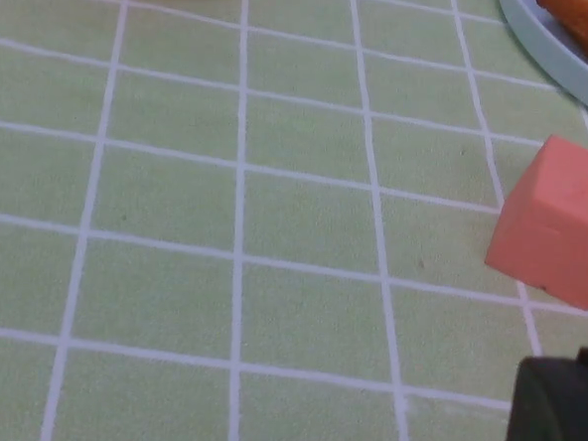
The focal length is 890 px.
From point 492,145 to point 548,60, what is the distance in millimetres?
61

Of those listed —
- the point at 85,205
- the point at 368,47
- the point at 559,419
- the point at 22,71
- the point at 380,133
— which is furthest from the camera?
the point at 368,47

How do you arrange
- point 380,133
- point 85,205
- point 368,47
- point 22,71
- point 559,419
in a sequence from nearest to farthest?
point 559,419 → point 85,205 → point 22,71 → point 380,133 → point 368,47

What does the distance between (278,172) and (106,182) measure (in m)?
0.060

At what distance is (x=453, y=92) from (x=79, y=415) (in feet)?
0.684

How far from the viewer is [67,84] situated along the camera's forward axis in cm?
30.9

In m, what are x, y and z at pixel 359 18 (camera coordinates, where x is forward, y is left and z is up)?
(0.384, -0.028, 0.086)

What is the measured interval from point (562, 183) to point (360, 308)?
76 mm

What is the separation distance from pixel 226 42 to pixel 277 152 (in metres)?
0.061

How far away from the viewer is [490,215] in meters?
0.324

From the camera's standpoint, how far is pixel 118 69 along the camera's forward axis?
0.322 m

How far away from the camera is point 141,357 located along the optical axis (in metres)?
0.246

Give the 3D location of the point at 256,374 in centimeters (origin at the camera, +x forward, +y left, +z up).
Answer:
(25.3, 1.1, -4.3)

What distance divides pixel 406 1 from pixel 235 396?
0.738 feet

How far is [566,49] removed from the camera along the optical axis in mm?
395

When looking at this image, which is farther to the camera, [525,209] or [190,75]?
[190,75]

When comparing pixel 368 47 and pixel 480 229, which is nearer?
pixel 480 229

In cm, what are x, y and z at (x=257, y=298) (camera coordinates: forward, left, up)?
(27.0, 1.1, -2.4)

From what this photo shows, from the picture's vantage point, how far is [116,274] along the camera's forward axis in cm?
26.2

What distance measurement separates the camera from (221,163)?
30.5 centimetres

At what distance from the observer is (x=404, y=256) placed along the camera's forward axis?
299 mm

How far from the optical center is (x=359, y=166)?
32.2 cm

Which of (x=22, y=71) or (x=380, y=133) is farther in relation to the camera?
(x=380, y=133)
